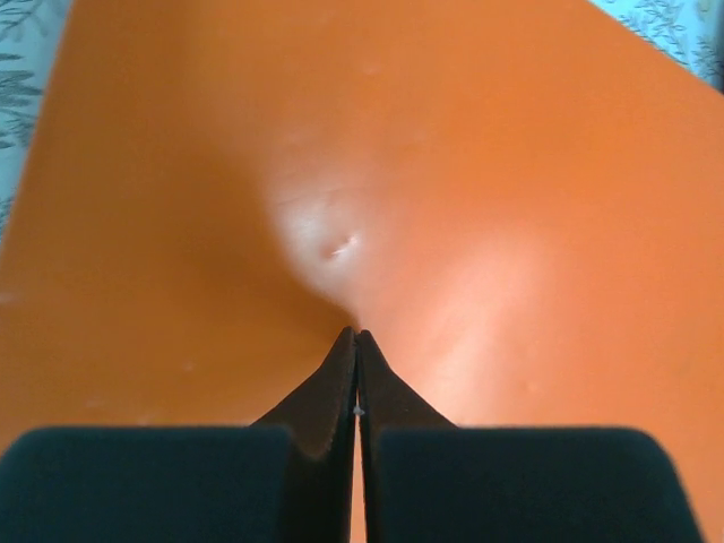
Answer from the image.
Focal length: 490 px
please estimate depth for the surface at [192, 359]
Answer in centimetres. 14.5 centimetres
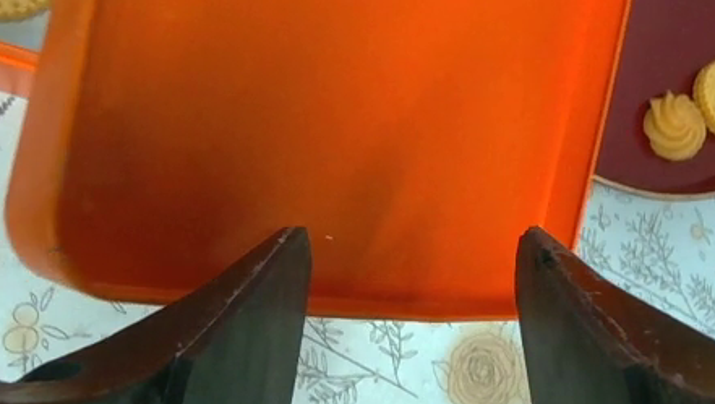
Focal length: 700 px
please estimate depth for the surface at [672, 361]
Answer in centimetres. 7.8 centimetres
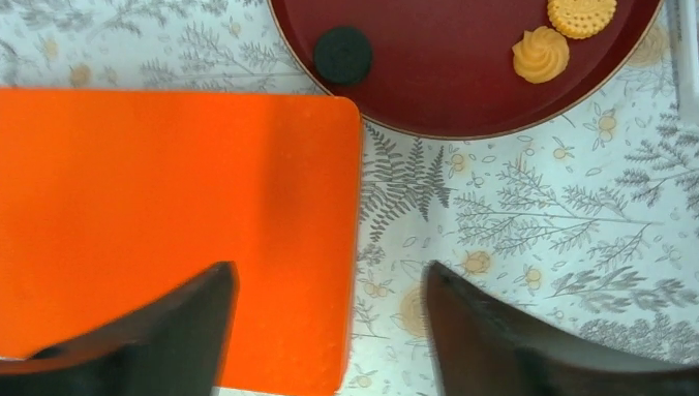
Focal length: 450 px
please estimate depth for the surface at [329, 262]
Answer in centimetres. 29.0 centimetres
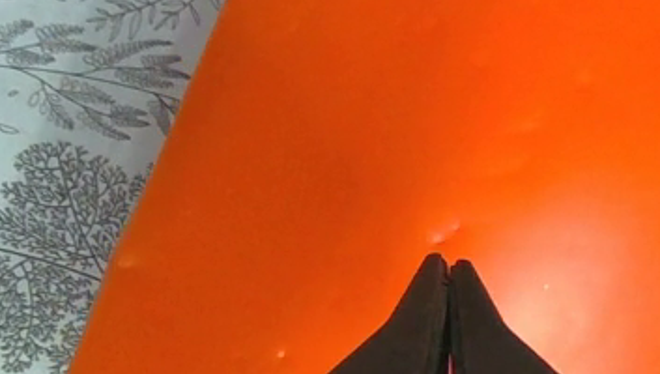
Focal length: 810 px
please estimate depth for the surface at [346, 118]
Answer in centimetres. 22.3 centimetres
